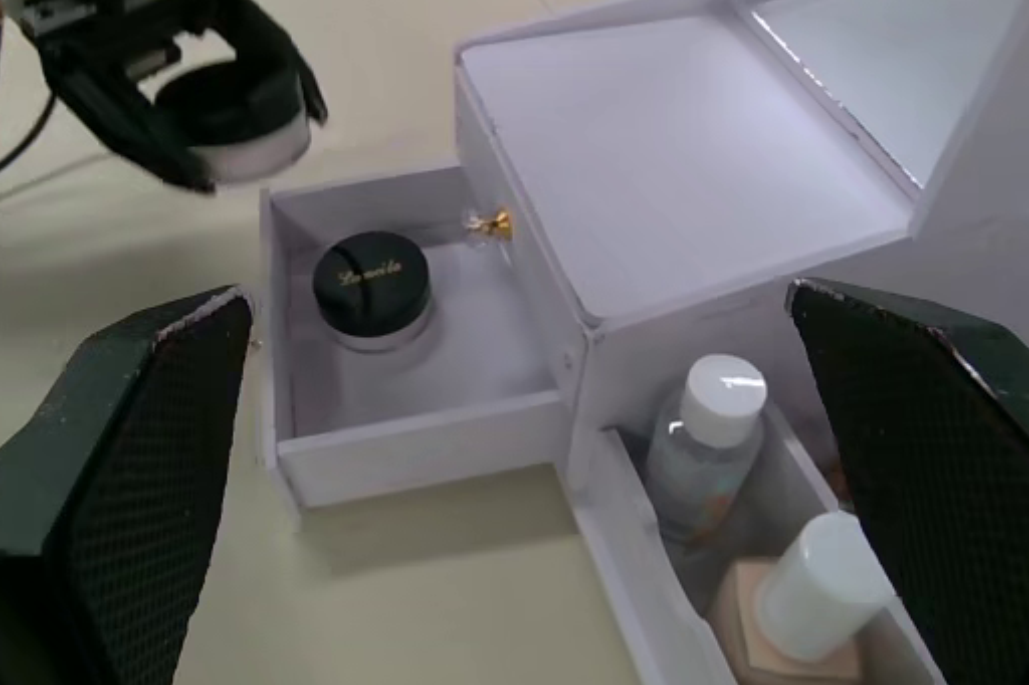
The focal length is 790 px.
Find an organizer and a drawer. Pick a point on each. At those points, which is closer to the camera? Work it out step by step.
Organizer: pixel (664, 147), depth ≈ 31.7 cm
Drawer: pixel (441, 384), depth ≈ 36.3 cm
Comparison: 31.7 < 36.3
Answer: organizer
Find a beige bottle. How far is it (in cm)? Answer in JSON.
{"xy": [784, 615], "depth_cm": 21.9}
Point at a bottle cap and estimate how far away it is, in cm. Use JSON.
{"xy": [825, 589], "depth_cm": 20.2}
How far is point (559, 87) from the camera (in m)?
0.340
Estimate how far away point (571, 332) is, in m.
0.271
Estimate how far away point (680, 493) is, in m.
0.264
